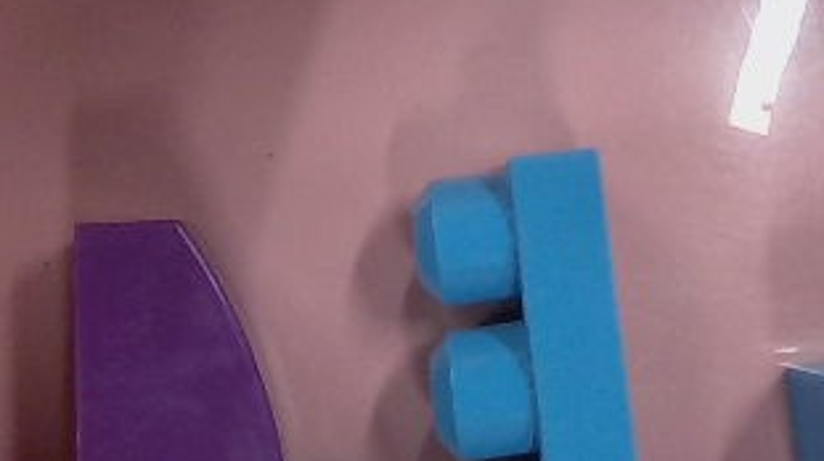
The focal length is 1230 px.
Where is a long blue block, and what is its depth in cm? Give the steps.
Position in the image: (536, 385)
Edges: (466, 459), (631, 437)
Size in the image = sqrt((631 - 466)**2 + (459 - 437)**2) = 166 px
True size ~ 3.4 cm
Distance from the camera = focal length * true size / size in the image = 1230 * 3.4 / 166 = 25.2 cm
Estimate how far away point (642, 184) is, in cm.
28.7
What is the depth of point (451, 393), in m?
0.246
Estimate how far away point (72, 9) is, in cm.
26.5
